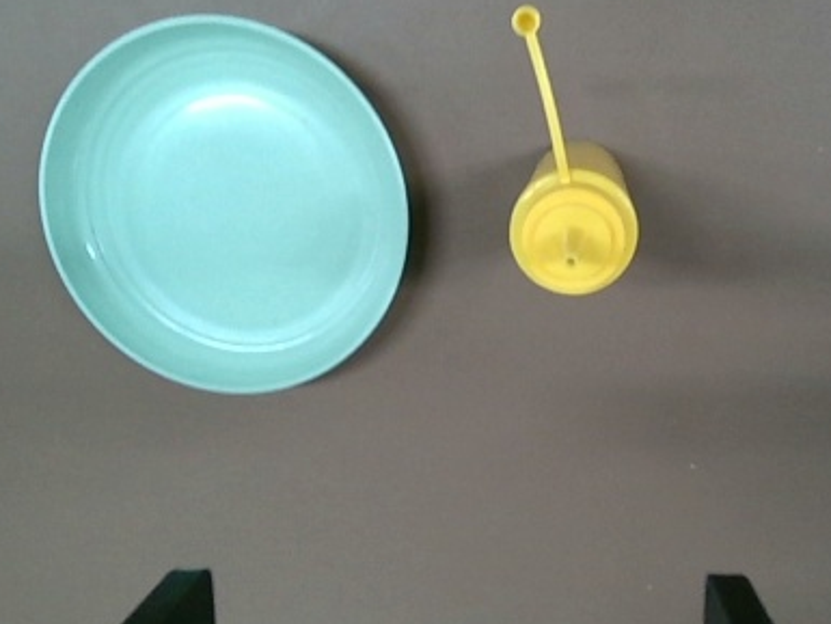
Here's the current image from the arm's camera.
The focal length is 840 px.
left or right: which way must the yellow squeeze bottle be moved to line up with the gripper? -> left
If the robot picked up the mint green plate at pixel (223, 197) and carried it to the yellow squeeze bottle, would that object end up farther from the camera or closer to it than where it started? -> closer
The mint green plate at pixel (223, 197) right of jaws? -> no
